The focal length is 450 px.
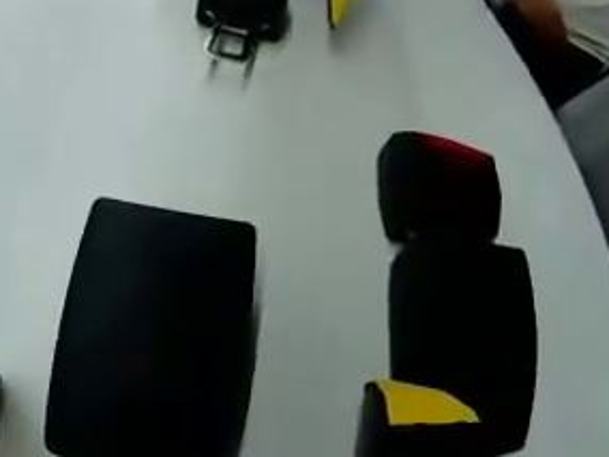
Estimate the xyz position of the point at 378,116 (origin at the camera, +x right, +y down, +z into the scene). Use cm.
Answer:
(4.0, -5.5, 22.7)

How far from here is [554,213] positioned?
0.768 ft

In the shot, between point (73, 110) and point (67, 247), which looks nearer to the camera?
point (67, 247)

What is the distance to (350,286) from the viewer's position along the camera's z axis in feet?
0.54

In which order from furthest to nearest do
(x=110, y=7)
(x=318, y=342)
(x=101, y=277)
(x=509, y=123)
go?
(x=509, y=123) > (x=110, y=7) > (x=318, y=342) > (x=101, y=277)

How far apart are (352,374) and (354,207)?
0.07 m

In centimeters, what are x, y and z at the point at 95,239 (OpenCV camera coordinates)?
(-5.4, 0.4, 11.0)

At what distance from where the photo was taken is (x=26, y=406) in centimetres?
10.6

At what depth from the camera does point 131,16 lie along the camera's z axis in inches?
8.62

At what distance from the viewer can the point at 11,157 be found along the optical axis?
0.15 meters

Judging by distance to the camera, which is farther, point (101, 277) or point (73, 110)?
point (73, 110)

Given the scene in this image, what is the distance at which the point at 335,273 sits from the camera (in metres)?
0.17

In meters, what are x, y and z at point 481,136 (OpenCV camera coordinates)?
(0.106, -0.049, 0.249)

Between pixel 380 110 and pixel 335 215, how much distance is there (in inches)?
3.12

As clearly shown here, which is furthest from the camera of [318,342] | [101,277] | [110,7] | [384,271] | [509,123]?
[509,123]

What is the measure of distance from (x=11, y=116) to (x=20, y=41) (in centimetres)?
5.9

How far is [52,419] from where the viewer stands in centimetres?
8.9

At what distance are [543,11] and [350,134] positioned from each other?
0.74 meters

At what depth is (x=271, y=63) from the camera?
227 mm

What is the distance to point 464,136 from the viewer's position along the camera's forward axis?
24.3cm

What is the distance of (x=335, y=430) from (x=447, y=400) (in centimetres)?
4.4

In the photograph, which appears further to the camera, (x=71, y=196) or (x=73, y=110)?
(x=73, y=110)

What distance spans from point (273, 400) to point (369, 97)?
0.16 metres
